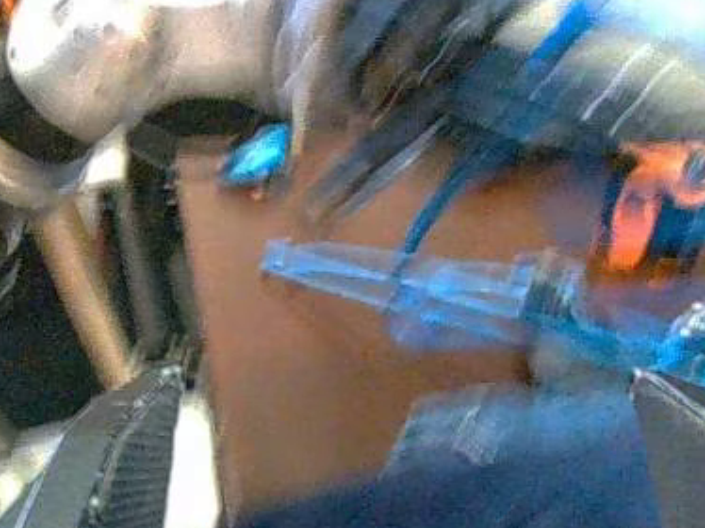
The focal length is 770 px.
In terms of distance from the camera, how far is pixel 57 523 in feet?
0.24

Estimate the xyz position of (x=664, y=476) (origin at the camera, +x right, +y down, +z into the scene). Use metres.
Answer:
(0.044, 0.030, 0.106)

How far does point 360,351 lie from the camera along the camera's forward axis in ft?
1.53

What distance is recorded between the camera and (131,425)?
8.8 cm

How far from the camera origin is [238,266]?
0.55 m

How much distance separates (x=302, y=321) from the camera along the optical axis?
493 millimetres

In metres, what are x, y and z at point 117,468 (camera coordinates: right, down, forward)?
(-0.026, 0.022, 0.082)

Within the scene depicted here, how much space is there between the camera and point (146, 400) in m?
0.09

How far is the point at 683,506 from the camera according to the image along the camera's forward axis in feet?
0.32

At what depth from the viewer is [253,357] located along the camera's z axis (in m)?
0.47

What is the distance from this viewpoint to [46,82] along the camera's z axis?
0.930 feet
